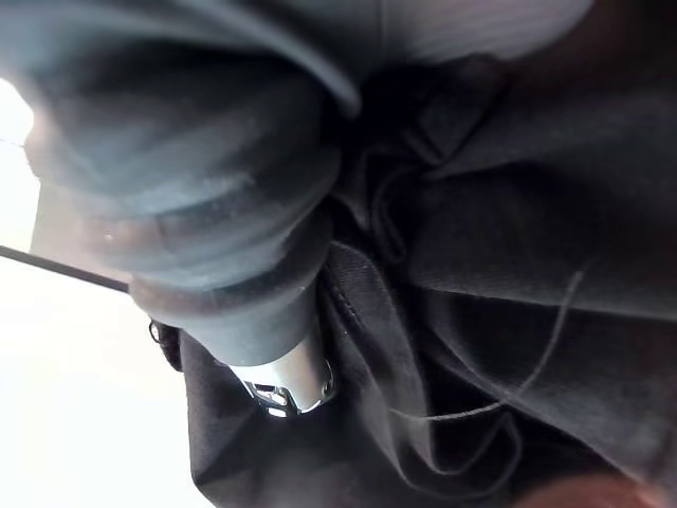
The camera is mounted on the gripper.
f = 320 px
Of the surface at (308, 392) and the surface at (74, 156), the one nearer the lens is the surface at (74, 156).
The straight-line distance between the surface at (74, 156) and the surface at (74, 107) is 6 millimeters.
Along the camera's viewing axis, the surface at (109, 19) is 35 millimeters out.
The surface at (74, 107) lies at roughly 38 millimeters from the camera.
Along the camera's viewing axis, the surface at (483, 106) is 54 millimeters out.
